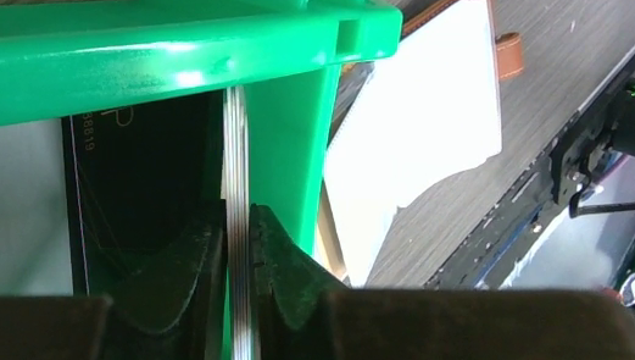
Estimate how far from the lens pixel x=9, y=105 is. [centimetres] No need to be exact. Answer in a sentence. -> From where the picture was taken, pixel x=9, y=105 is about 6 cm away.
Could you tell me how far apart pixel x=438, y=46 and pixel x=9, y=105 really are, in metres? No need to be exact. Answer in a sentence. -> Pixel x=9, y=105 lies at a distance from pixel x=438, y=46 of about 0.21 m.
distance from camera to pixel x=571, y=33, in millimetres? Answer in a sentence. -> Relative to the camera, pixel x=571, y=33 sits at a depth of 391 mm.
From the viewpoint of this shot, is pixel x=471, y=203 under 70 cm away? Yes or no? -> Yes
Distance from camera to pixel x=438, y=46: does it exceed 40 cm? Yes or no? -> No
